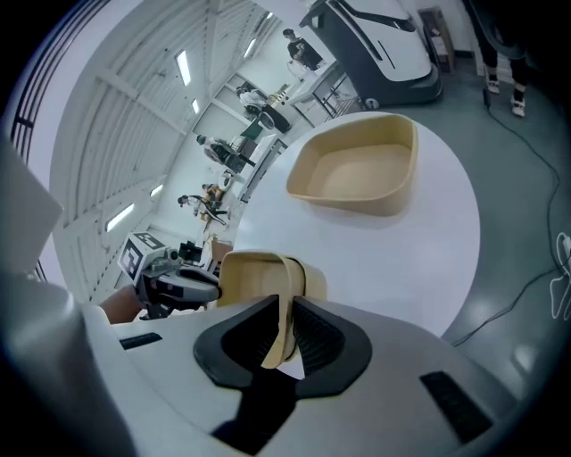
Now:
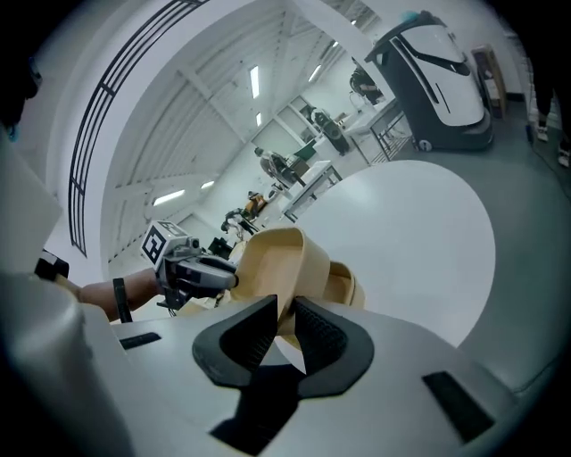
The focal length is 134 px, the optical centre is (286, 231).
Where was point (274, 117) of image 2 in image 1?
[212, 101]
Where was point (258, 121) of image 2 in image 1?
[195, 109]
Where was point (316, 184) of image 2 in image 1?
[266, 161]
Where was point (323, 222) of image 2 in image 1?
[271, 200]
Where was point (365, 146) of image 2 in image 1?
[311, 114]
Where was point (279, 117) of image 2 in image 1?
[218, 99]
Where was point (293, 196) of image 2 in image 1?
[246, 179]
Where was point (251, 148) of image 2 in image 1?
[193, 138]
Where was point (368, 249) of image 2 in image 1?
[319, 220]
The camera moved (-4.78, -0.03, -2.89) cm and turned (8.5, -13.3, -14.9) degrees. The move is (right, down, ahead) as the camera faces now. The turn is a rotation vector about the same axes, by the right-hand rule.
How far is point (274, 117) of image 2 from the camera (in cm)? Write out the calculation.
Same point in image 1: (212, 101)
Lens distortion: too large to triangulate
Depth ≈ 456.5 cm
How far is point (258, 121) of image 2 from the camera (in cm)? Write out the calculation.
Same point in image 1: (195, 109)
Lens distortion: too large to triangulate
Depth ≈ 395.1 cm
